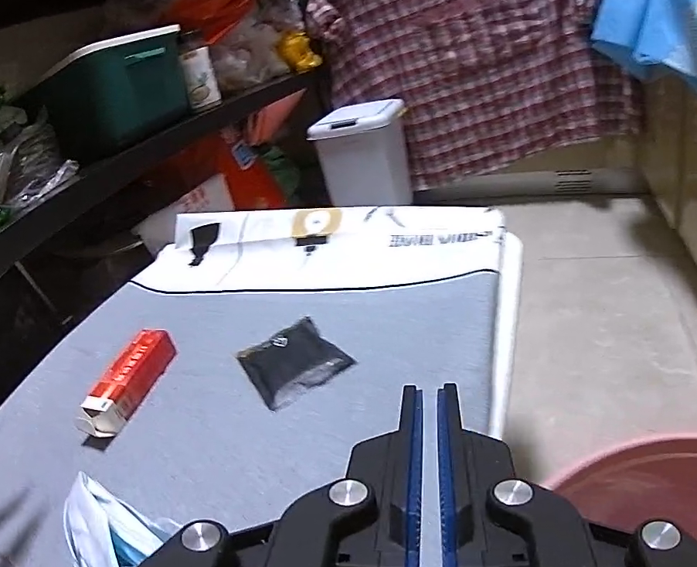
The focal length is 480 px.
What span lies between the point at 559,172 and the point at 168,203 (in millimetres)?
985

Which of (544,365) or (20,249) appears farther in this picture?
(544,365)

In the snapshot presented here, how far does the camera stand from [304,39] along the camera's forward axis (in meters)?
1.13

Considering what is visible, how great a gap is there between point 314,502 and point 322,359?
285mm

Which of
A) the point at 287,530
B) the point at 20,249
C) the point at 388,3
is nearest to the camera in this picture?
the point at 287,530

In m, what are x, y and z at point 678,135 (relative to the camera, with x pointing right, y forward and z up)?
(0.602, 0.695, 0.282)

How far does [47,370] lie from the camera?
0.42 meters

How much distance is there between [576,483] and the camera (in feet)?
0.83

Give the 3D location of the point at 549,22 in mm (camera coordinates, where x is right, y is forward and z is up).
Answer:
(457, 939, 632)

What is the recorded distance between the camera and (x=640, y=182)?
110.5 centimetres

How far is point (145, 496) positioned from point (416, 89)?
3.679 feet

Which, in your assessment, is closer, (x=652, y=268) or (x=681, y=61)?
(x=681, y=61)

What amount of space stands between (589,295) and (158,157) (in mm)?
803

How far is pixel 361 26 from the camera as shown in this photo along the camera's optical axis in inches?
43.27

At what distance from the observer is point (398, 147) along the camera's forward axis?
1.14m

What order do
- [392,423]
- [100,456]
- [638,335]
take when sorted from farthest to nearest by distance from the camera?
[638,335], [100,456], [392,423]

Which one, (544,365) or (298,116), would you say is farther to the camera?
(298,116)

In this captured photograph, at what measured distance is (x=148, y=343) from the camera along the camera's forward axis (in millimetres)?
393

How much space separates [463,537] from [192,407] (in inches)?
12.51

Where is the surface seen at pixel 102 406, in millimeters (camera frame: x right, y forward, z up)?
(-198, 331, -94)

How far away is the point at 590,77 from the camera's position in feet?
3.10

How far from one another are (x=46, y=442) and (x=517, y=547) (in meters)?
0.42

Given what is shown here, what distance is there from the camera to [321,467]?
267mm
